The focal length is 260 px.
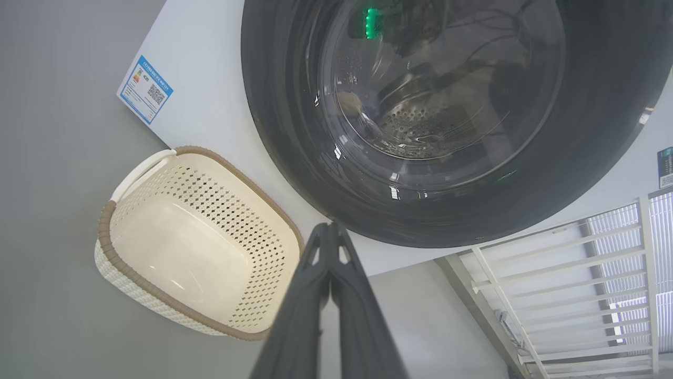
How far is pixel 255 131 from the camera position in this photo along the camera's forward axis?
0.400 meters

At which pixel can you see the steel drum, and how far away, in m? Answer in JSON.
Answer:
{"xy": [420, 127], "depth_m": 0.351}

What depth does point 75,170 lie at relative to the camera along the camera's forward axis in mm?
366

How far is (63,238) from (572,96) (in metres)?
0.648

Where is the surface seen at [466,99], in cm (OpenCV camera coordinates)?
(15.9, -10.3, 31.2)

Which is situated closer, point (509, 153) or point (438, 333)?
point (509, 153)

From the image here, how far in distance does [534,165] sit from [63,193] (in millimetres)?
635

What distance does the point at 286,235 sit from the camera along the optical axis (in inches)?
19.19

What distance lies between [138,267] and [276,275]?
0.215m

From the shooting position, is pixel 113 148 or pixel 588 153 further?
pixel 113 148

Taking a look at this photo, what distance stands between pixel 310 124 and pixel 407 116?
13.3 centimetres

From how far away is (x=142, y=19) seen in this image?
0.539m

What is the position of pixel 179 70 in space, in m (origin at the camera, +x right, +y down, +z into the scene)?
(-0.233, -0.166, 0.370)

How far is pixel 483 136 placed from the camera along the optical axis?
327 millimetres

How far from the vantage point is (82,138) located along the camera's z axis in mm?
386

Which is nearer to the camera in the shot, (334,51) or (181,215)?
(334,51)

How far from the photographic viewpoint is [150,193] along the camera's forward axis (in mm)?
409

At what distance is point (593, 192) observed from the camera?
0.333 meters
